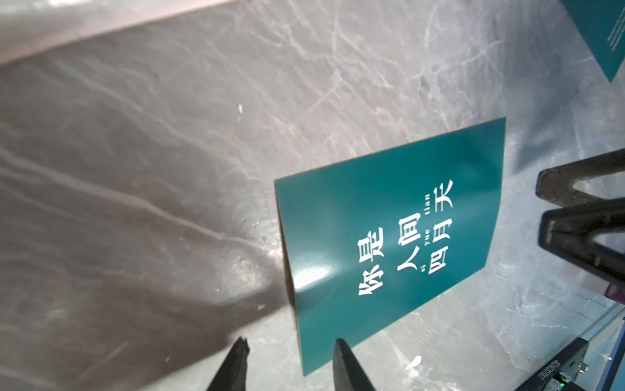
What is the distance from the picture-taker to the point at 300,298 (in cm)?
10.9

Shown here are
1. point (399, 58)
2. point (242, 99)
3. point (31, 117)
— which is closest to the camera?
point (31, 117)

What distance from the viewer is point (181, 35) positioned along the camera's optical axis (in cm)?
6.8

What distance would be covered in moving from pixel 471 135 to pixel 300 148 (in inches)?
3.99

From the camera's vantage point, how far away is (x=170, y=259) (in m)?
0.079

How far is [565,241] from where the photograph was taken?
11.5 centimetres

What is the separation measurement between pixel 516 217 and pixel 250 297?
192 millimetres

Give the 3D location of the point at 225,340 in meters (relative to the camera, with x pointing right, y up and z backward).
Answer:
(-0.033, -0.051, -0.095)

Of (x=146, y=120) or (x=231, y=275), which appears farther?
(x=231, y=275)

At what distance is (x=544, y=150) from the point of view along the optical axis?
0.622 ft

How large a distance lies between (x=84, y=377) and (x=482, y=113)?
0.196 meters

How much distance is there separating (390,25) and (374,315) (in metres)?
0.124

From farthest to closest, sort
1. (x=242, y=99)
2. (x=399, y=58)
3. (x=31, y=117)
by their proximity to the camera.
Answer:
(x=399, y=58) → (x=242, y=99) → (x=31, y=117)

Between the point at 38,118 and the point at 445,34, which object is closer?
the point at 38,118

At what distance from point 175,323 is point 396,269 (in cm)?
10.5

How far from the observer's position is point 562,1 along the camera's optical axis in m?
0.158

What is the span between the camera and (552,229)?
0.117 meters

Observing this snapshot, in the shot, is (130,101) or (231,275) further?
(231,275)

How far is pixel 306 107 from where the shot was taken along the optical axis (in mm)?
92

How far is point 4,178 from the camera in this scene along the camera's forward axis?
55mm

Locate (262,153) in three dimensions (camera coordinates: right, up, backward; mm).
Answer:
(-17, 13, -87)

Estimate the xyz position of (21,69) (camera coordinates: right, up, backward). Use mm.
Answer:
(-64, 26, -53)

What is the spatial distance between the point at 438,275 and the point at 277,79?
13.8 centimetres
